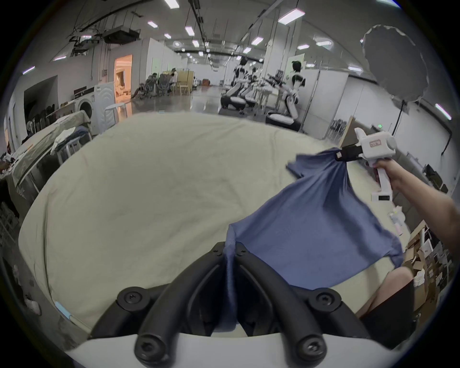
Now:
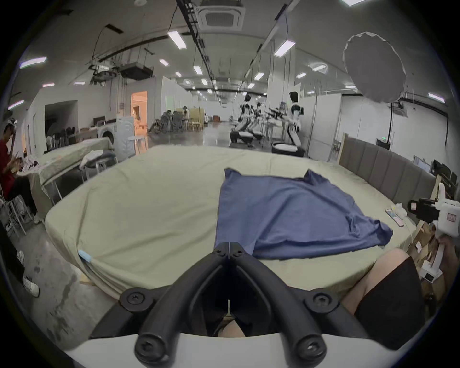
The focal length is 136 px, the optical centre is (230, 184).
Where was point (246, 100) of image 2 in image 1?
[241, 64]
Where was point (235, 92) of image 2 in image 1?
[228, 56]
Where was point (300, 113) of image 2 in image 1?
[301, 84]
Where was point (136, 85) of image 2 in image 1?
[121, 50]
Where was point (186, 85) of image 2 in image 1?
[176, 47]
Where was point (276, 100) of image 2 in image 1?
[273, 68]
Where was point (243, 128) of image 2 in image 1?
[235, 93]
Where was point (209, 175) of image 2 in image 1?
[199, 158]
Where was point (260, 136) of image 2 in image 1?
[253, 103]
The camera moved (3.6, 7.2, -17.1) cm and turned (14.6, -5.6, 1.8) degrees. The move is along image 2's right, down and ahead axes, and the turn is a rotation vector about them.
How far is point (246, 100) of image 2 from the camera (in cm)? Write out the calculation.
Same point in image 1: (241, 64)
Lens distortion: too large to triangulate
Depth ~ 365.3 cm
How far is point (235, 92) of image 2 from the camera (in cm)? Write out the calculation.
Same point in image 1: (228, 56)
Lens distortion: too large to triangulate
Depth ~ 710.6 cm
